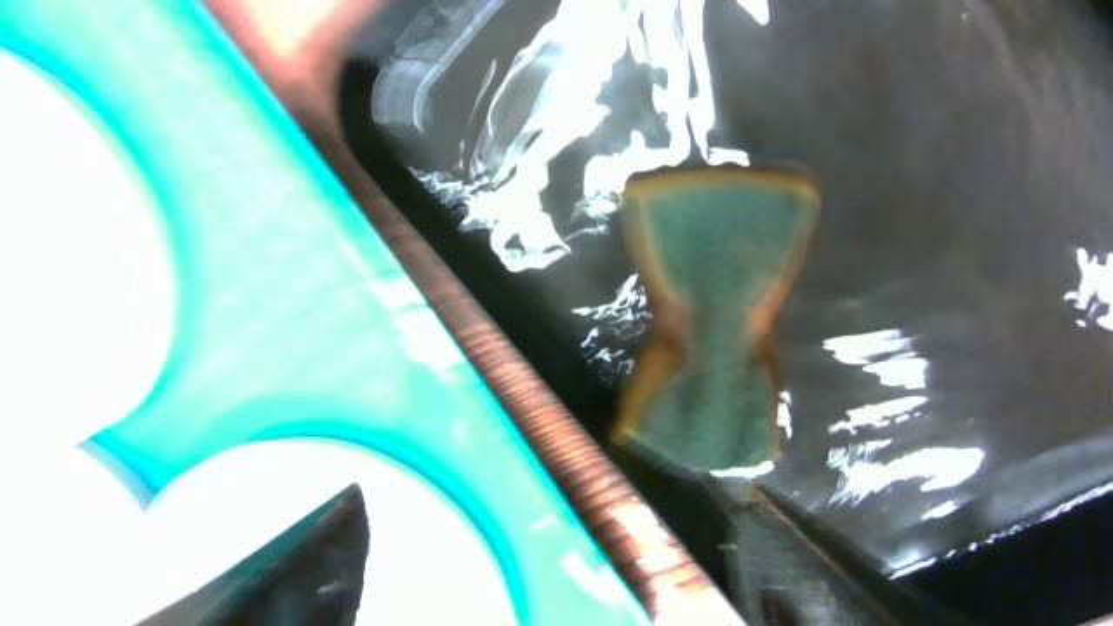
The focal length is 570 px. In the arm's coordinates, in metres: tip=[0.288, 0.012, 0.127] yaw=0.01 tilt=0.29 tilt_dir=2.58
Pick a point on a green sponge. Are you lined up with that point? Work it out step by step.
Green sponge: pixel (713, 331)
Going straight down, the gripper lands at: (632, 321)
Offset right in the picture ≈ 0.029 m
Offset up in the picture ≈ 0.000 m
Picture right, in the arm's axes = (cos(yaw), sin(yaw)) = (cos(0.01), sin(0.01)) = (1.000, 0.010)
Picture up, in the arm's axes = (-sin(yaw), cos(yaw)) = (-0.010, 1.000)
Move = offset right × picture right + offset up × picture up = 0.029 × (1.000, 0.010) + 0.000 × (-0.010, 1.000) = (0.029, 0.000) m
Target = tip + move = (0.288, 0.012) + (0.029, 0.000) = (0.317, 0.012) m
Length of the move = √(0.029² + 0.000²) = 0.029 m
Lined up (within 0.02 m)? 0.029 ≥ 0.02, so no
